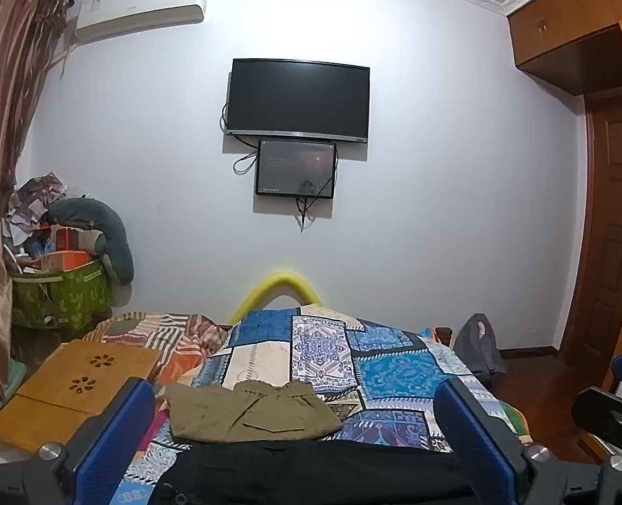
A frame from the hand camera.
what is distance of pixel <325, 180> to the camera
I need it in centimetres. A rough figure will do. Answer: 169 cm.
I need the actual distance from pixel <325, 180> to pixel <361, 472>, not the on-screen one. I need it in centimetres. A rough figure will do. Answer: 145 cm.
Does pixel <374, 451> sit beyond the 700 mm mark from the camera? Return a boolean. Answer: False
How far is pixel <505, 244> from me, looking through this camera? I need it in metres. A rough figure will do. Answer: 1.91 m.
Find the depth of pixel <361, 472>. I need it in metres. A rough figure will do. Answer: 0.41 m.
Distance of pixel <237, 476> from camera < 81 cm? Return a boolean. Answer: True
